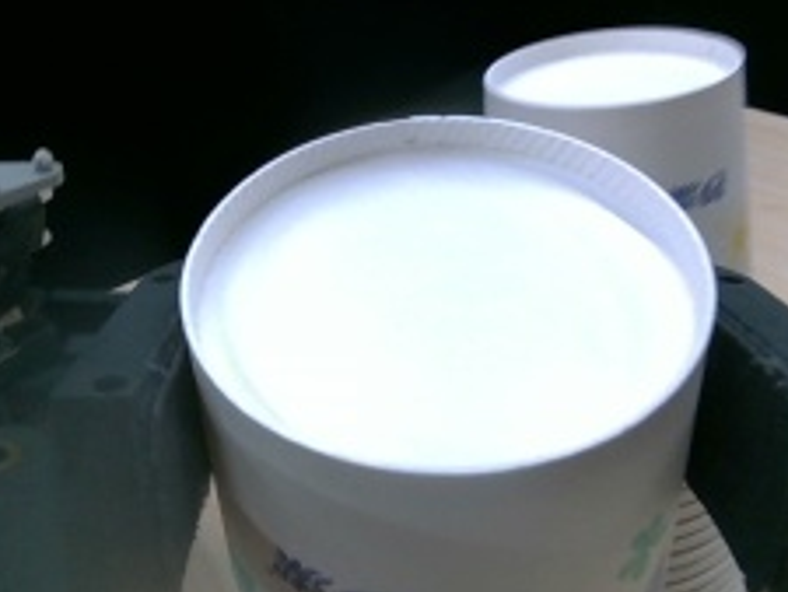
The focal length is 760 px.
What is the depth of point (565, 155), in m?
0.10
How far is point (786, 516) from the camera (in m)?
0.07
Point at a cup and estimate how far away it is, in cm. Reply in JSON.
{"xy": [450, 285], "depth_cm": 8.5}
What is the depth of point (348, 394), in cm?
7.5
